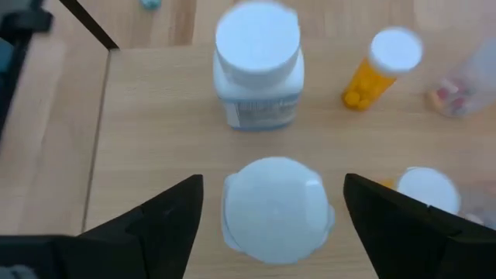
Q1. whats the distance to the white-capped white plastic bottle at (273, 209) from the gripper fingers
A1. Roughly 1.8 cm.

